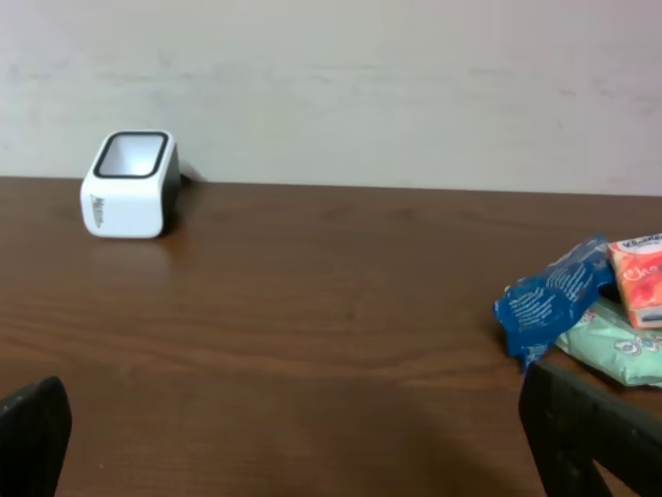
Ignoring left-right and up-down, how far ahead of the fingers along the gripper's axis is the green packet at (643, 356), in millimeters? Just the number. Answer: 168
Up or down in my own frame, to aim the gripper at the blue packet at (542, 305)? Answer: down
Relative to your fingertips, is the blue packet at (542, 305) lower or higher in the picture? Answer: higher
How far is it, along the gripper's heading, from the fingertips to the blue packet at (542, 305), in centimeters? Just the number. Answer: 20.0
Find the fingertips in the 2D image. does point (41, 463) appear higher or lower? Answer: lower
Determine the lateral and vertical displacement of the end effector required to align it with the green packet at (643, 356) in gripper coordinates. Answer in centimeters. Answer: 23.7 to the right, 11.8 down
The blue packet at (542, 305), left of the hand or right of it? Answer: right
